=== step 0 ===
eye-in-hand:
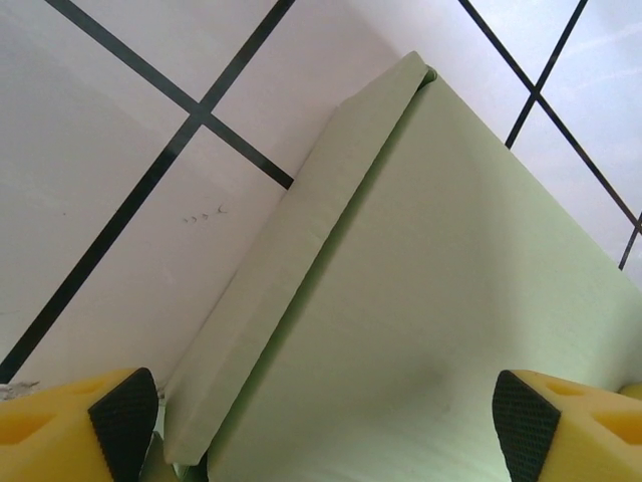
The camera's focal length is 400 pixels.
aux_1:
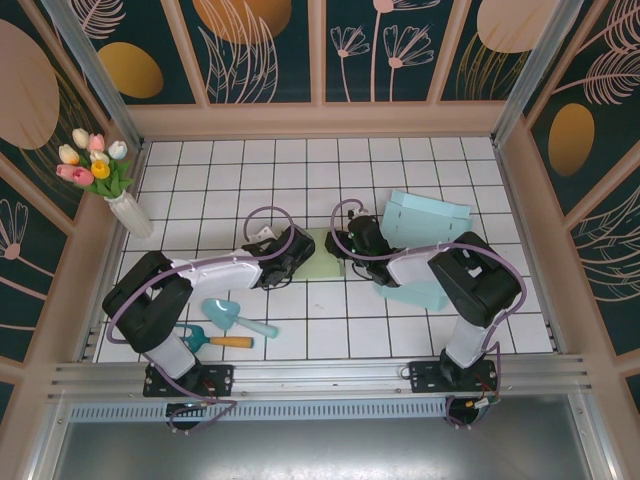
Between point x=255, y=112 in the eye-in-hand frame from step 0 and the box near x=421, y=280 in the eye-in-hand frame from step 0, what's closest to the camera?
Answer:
box near x=421, y=280 in the eye-in-hand frame from step 0
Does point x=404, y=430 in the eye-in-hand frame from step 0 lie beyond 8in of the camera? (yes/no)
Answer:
No
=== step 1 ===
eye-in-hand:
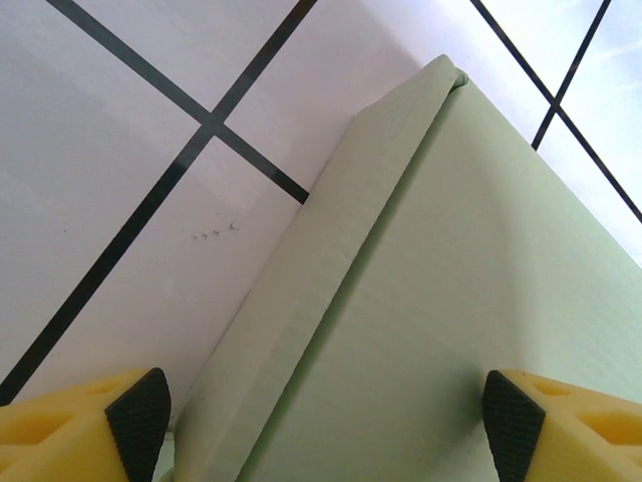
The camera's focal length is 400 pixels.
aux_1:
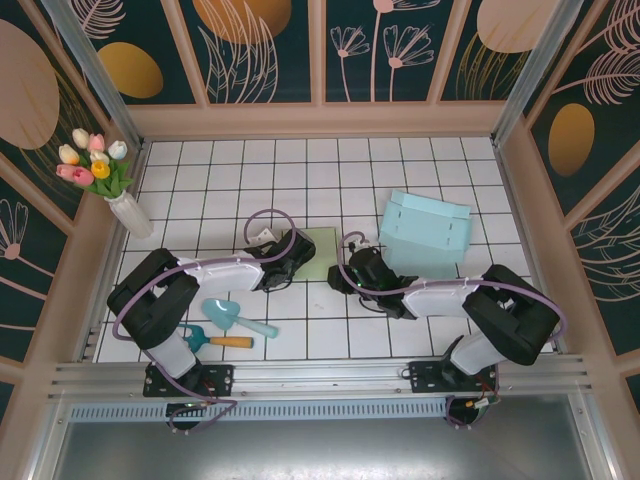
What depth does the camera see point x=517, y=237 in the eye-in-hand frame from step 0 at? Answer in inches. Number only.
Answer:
4.2
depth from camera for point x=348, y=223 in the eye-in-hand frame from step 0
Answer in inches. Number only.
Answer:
3.3
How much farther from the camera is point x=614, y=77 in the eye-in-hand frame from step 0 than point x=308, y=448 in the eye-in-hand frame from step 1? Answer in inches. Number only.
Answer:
4.6
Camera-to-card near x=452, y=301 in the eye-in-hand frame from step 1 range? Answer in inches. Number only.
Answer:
3.5
